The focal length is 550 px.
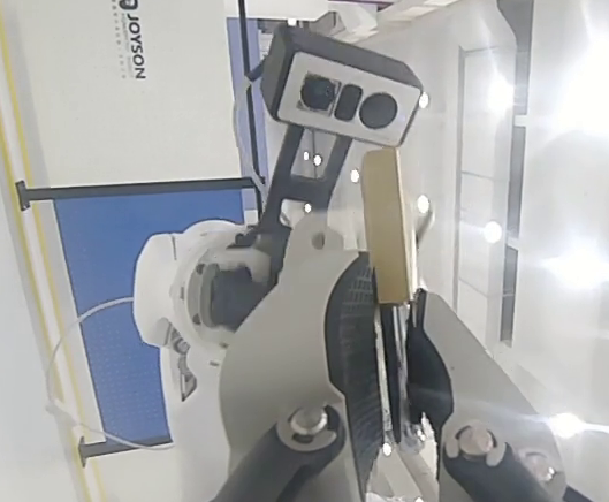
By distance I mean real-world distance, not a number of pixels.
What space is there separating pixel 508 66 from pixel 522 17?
19.44 inches

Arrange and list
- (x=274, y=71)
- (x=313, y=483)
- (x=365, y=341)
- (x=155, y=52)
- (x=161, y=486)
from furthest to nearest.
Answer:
(x=161, y=486), (x=155, y=52), (x=274, y=71), (x=365, y=341), (x=313, y=483)

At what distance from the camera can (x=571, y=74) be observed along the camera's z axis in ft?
16.642

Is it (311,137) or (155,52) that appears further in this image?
(155,52)

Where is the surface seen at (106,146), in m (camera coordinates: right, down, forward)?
(-0.988, -0.518, 3.083)

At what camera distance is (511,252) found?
5.990 metres

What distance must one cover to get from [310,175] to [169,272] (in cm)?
10.9

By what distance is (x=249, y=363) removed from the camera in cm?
10.5

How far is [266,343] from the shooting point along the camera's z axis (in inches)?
4.17

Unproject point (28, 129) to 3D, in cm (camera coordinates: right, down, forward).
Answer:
(-133.8, -58.4, 303.7)

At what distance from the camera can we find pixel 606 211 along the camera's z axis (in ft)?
15.615

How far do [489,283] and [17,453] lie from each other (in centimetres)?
507.2

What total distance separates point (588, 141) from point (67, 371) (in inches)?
182.62

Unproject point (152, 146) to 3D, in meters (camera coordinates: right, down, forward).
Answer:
(-0.768, -0.528, 3.100)

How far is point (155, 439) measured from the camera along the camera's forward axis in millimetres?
3541

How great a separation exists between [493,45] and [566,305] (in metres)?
2.978

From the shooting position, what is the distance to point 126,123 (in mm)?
3064

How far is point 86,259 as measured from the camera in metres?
3.225

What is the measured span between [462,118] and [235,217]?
13.450 feet

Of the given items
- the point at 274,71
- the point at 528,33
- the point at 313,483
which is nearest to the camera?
the point at 313,483

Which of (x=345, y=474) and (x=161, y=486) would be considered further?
(x=161, y=486)

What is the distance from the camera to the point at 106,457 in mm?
3536

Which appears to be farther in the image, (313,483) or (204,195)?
(204,195)
